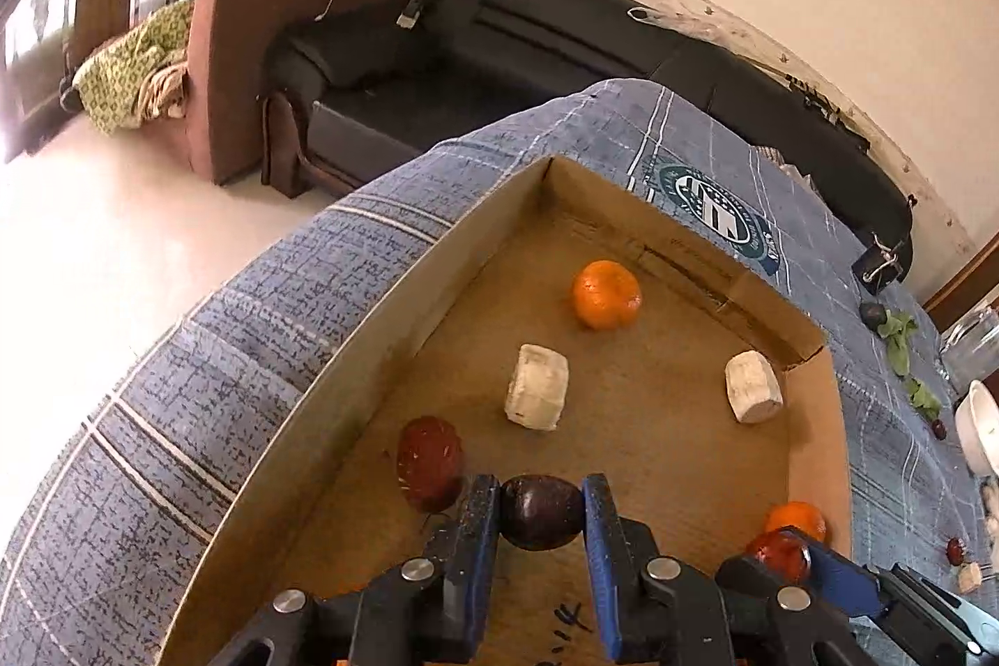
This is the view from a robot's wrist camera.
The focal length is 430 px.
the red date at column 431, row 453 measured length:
0.030m
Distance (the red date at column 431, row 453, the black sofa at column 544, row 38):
1.377m
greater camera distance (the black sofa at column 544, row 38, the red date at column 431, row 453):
the black sofa
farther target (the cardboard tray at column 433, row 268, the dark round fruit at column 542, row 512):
the cardboard tray
